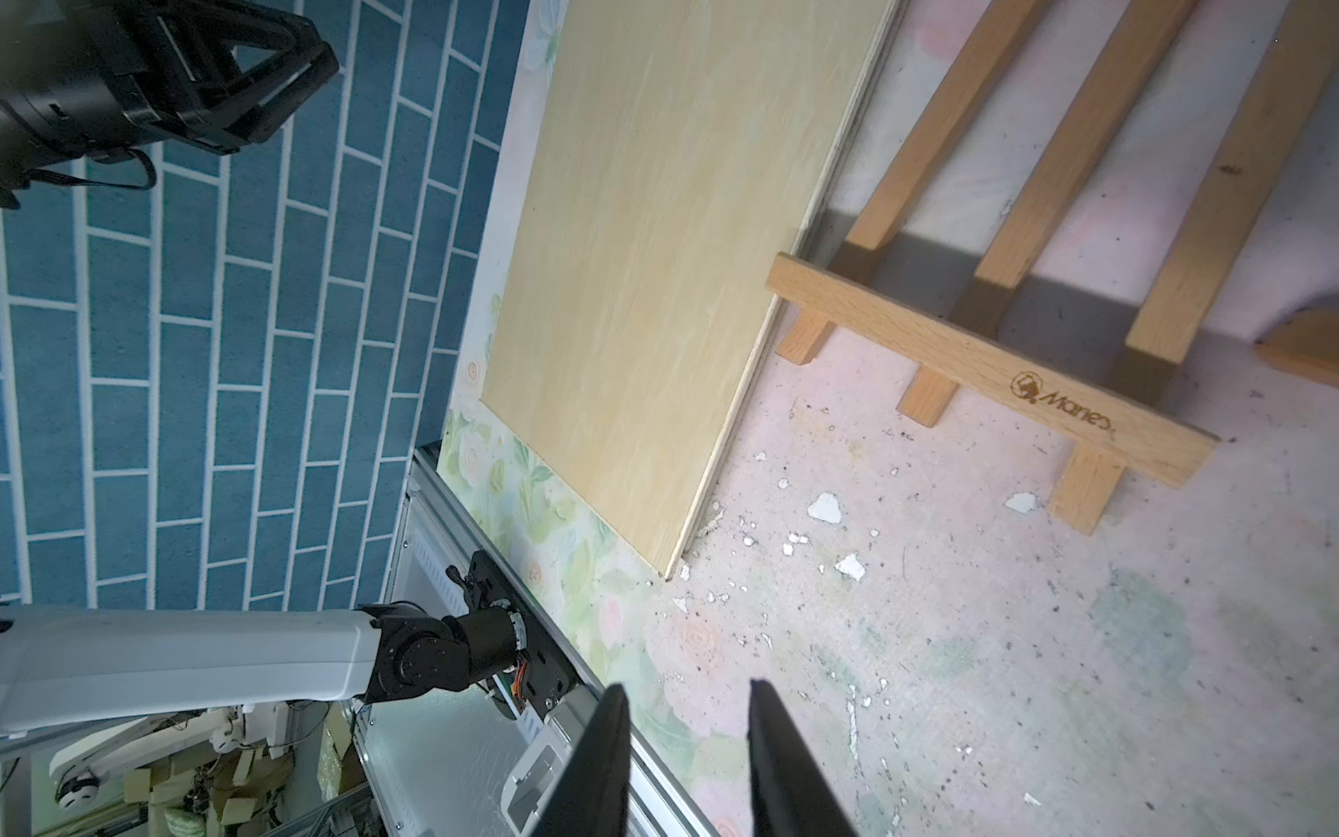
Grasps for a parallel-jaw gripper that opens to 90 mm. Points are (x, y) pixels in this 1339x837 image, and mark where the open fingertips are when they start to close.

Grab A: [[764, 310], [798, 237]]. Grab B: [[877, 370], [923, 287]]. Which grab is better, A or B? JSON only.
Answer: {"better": "B", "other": "off_balance"}

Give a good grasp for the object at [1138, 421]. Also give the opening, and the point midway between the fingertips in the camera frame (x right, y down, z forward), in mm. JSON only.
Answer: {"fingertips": [[923, 391], [971, 309]], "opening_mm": 42, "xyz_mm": [137, -39, 239]}

